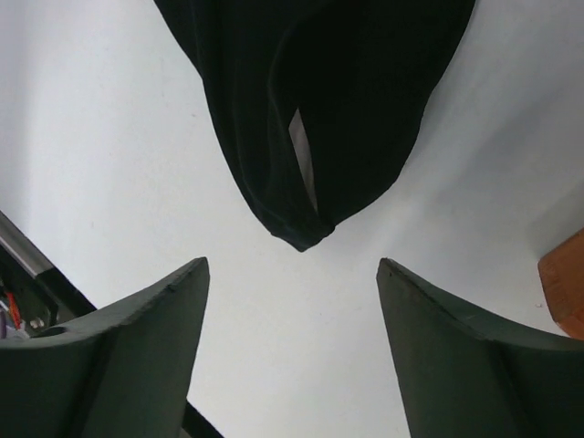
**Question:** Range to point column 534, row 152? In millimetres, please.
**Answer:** 156 mm

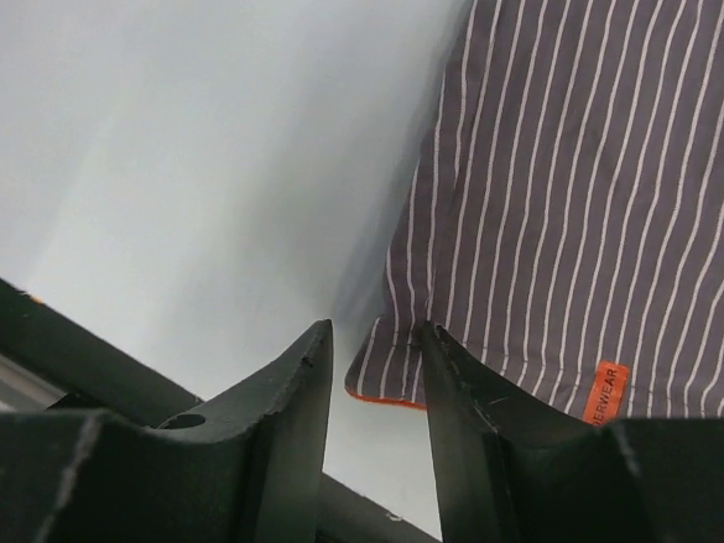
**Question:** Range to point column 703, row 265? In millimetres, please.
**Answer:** 144 mm

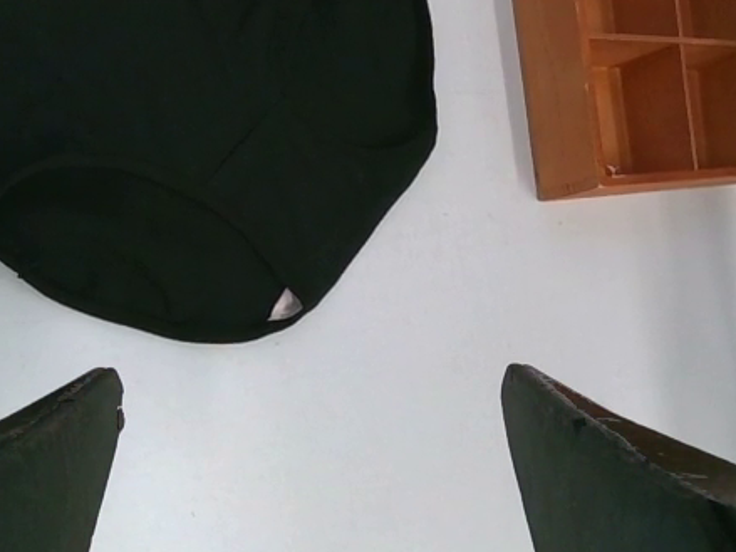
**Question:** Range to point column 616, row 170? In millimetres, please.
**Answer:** 453 mm

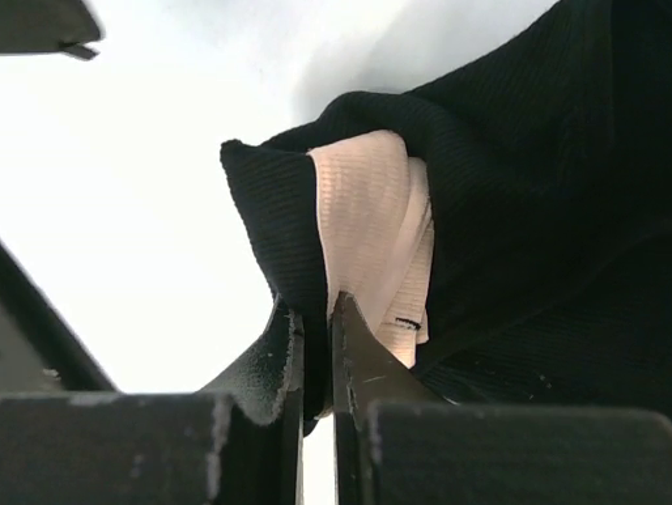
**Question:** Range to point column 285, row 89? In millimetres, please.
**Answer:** 180 mm

